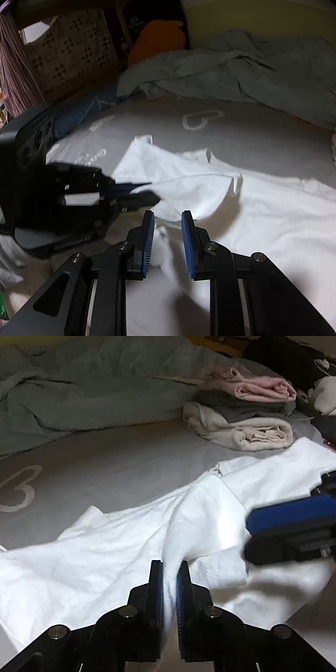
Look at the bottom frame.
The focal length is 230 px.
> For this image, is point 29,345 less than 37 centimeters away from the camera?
no
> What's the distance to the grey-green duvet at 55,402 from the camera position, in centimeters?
43.2 centimeters
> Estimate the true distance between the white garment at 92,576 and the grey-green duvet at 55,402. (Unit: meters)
0.443 meters
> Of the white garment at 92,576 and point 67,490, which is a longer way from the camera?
point 67,490
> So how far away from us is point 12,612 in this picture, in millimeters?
109 millimeters
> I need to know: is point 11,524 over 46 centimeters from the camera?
no
